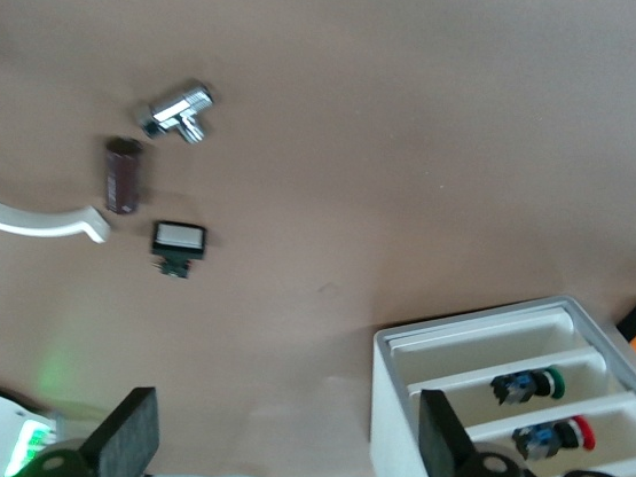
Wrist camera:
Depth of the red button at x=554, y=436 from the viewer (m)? About 0.483 meters.
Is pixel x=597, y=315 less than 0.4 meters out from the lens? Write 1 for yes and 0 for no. 0
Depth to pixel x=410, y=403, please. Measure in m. Roughly 0.501 meters from the viewpoint.
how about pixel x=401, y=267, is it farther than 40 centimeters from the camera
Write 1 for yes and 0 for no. 1
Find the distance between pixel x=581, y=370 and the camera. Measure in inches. Somewhere near 21.6 inches.
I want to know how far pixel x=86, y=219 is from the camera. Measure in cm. Around 39.5 centimeters.
